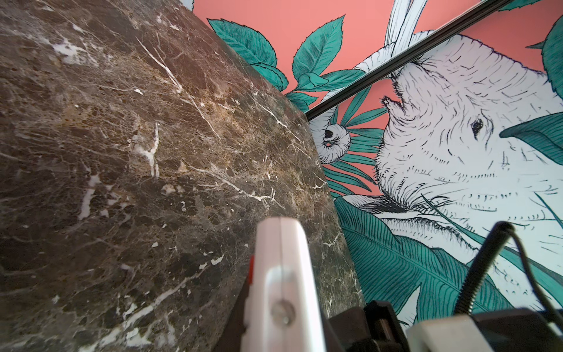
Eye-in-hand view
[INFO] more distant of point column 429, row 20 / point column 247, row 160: point column 429, row 20
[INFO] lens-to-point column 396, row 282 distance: 25.4 inches
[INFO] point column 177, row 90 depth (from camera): 11.8 inches
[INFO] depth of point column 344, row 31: 23.7 inches
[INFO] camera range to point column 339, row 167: 32.0 inches
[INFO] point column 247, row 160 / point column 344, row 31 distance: 20.0 inches
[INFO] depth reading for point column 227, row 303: 3.2 inches
